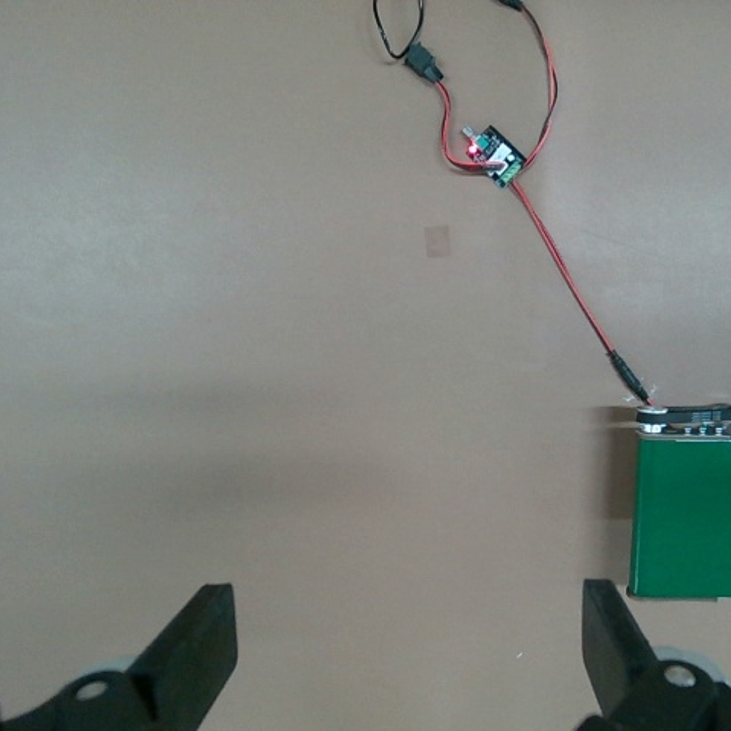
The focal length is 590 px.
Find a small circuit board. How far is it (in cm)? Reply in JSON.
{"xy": [491, 148], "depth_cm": 55.3}
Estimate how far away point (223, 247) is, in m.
0.567
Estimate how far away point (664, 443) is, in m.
0.528
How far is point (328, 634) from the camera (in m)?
0.617
